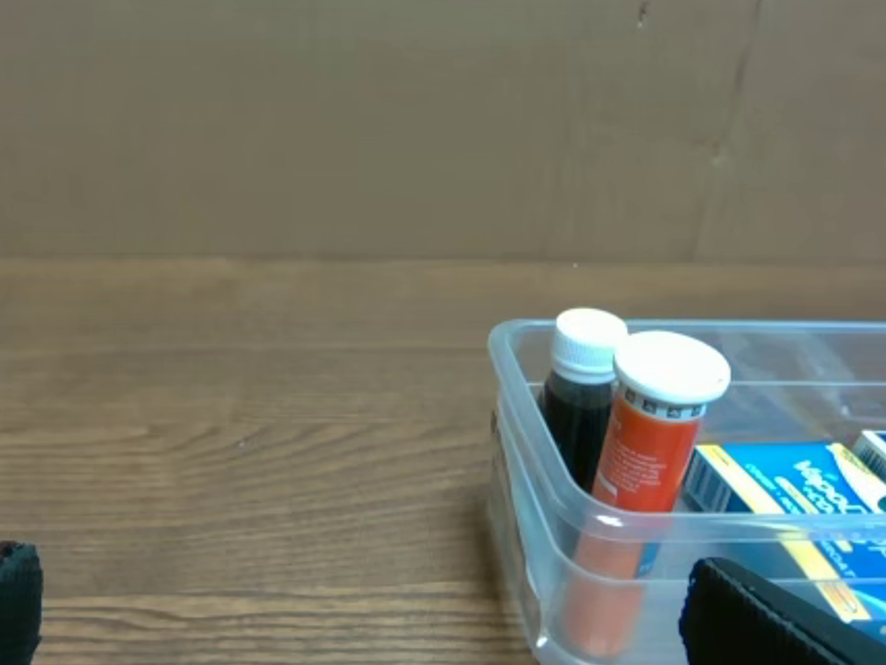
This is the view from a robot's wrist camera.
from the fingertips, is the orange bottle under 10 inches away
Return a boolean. True
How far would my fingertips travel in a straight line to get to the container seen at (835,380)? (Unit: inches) Approximately 13.5 inches
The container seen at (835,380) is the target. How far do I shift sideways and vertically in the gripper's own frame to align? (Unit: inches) Right 9.5 inches, down 3.7 inches
